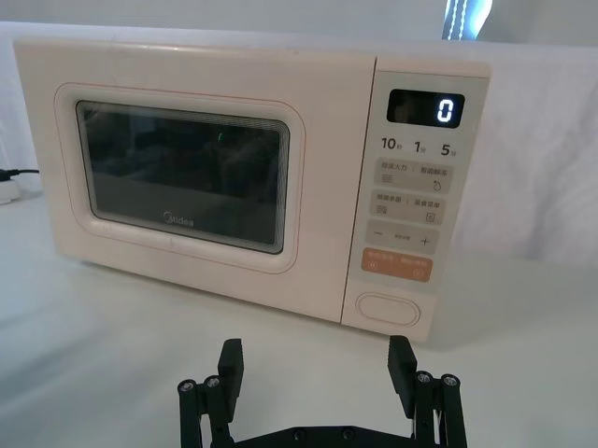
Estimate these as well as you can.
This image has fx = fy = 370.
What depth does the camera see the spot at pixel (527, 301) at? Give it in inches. About 17.4 inches from the camera.
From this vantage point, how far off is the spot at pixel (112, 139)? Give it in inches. Roughly 14.1 inches from the viewpoint.
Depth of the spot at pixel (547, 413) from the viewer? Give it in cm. It's 29.2 centimeters away.
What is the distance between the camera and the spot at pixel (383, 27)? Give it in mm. The camera is 597 millimeters from the spot at pixel (383, 27).
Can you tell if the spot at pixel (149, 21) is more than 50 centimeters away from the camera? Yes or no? Yes
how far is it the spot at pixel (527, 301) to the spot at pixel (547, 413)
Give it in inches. About 7.1 inches apart.
